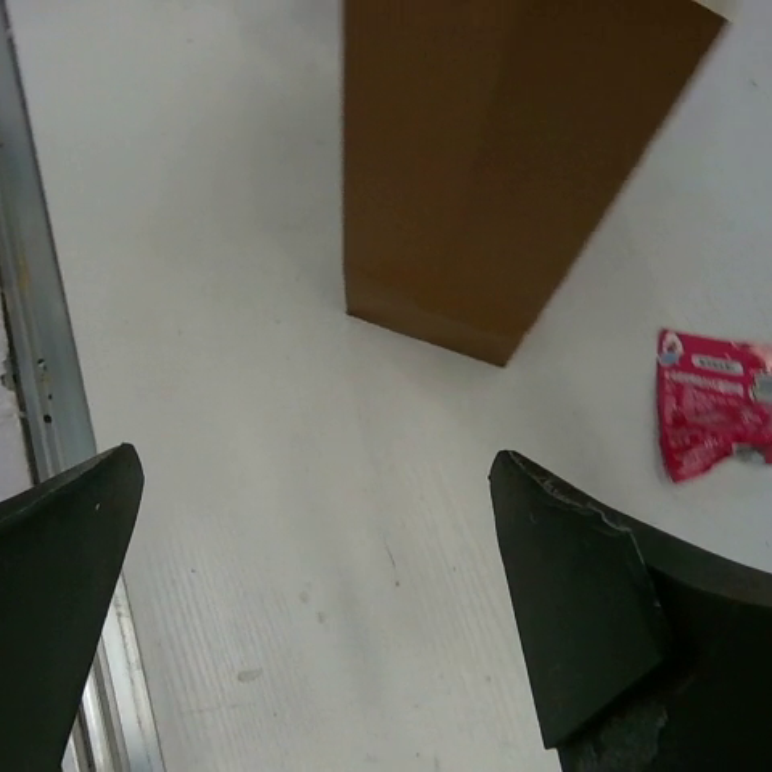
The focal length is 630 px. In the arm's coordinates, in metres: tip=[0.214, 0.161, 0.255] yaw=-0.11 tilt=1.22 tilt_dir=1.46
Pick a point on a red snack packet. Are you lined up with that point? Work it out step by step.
Red snack packet: at (724, 393)
Where the gripper would land if lowered straight down: (327, 555)
Error right in the picture ≈ 0.251 m
Error up in the picture ≈ 0.102 m
Picture right, in the arm's axes = (cos(yaw), sin(yaw)) = (cos(-0.11), sin(-0.11)) = (0.994, -0.110)
Picture up, in the arm's axes = (-sin(yaw), cos(yaw)) = (0.110, 0.994)
Move = error right × picture right + error up × picture up = 0.251 × (0.994, -0.110) + 0.102 × (0.110, 0.994) = (0.261, 0.074) m
Target = tip + move = (0.214, 0.161) + (0.261, 0.074) = (0.475, 0.235) m
Distance to move = √(0.261² + 0.074²) = 0.271 m
Lined up (within 0.02 m)? 0.271 ≥ 0.02, so no
